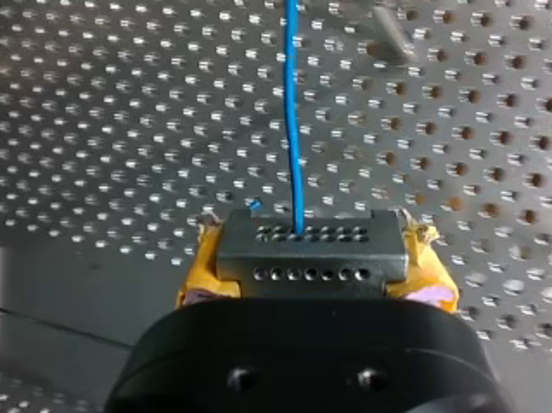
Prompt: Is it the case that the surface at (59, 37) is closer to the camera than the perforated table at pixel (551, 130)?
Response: no

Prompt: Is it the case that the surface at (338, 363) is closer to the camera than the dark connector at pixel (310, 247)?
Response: yes

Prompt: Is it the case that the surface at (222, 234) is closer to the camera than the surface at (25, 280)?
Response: yes

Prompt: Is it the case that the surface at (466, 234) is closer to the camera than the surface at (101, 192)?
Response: yes

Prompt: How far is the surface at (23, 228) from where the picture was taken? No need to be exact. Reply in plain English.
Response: In camera coordinates, the surface at (23, 228) has a depth of 398 mm.

